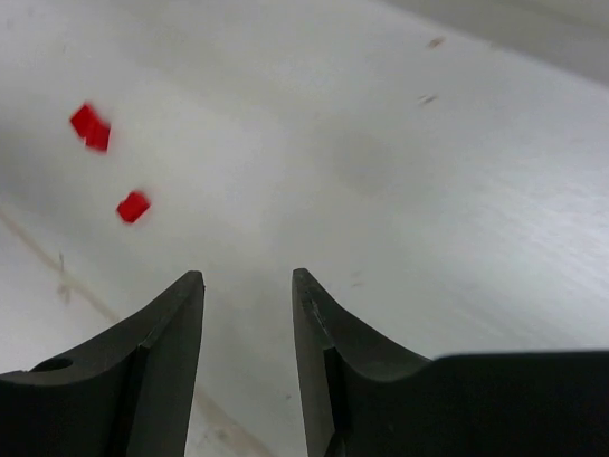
Is 20 cm more than the distance from the fingertips to the tiny red brick seen at [138, 202]?
(A) No (B) Yes
Answer: B
